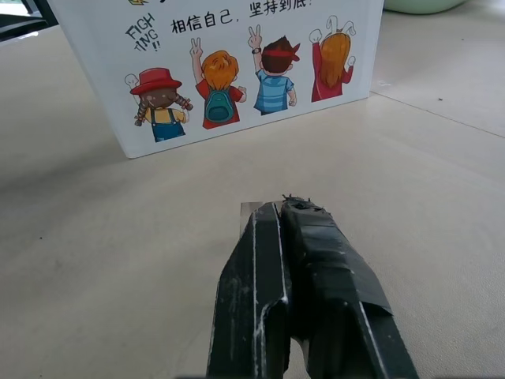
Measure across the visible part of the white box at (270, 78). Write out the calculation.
True span ≈ 17.7 cm
Endpoints: (89, 78), (371, 78)
Apparent span = 371 − 89 = 282 px
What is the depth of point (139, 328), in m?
0.118
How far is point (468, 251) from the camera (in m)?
0.129
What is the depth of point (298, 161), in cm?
18.1
